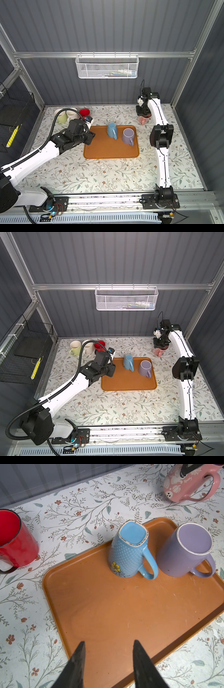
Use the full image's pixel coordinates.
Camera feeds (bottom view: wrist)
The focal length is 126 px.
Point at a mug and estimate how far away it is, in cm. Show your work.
Location: (187, 485)
Opposite edges: (163, 483), (219, 483)
Size in the image = 219 − 163 = 56 px
Real size ≈ 13.1 cm
Depth = focal length × real size ÷ size in the image = 126 × 13.1 ÷ 56 = 29.5 cm
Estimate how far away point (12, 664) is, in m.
0.24
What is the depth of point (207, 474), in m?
0.27
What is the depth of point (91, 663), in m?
0.24
